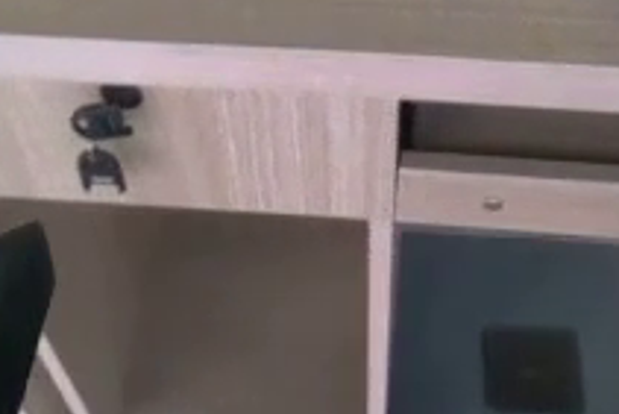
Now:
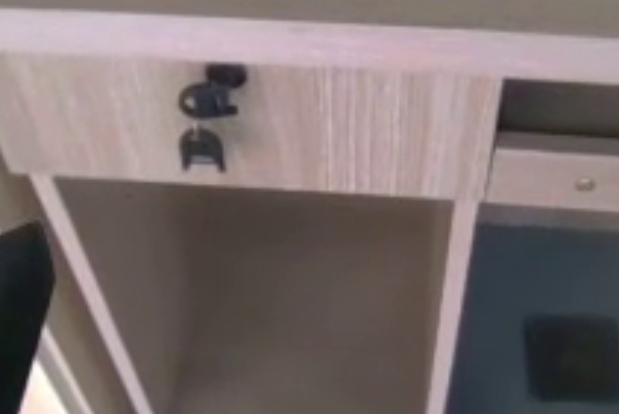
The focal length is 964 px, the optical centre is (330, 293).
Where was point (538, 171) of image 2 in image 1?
[445, 191]
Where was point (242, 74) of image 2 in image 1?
[137, 95]
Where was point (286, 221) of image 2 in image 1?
[238, 233]
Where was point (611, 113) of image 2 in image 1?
[519, 131]
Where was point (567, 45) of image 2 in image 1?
[455, 67]
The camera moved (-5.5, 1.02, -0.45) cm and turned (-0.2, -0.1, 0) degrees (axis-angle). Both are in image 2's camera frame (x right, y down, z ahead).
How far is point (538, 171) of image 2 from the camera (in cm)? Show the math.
Same point in image 1: (445, 191)
Lens distortion: small
Corrected for the turn = (445, 191) rotated by (0.2, 0.1, 0) degrees = (447, 188)
Shift in x = 447 - 538 = -91 px
Pixels from centre = 447 - 330 = 117 px
Depth = (focal length * move right - pixels from centre * move ahead) / shift = (964 * (-5.5) - 117 * (-0.45)) / (-91) = (-5302 - (-52.65)) / (-91) = -5249.35 / (-91) = 57.7 cm
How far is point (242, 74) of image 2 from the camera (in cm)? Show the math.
Same point in image 1: (137, 95)
Lens distortion: small
Corrected for the turn = (137, 95) rotated by (0.2, 0.1, 0) degrees = (139, 92)
Shift in x = 139 - 242 = -103 px
Pixels from centre = 139 - 330 = -191 px
Depth = (focal length * move right - pixels from centre * move ahead) / shift = (964 * (-5.5) - (-191) * (-0.45)) / (-103) = (-5302 - 85.95) / (-103) = -5387.95 / (-103) = 52.3 cm
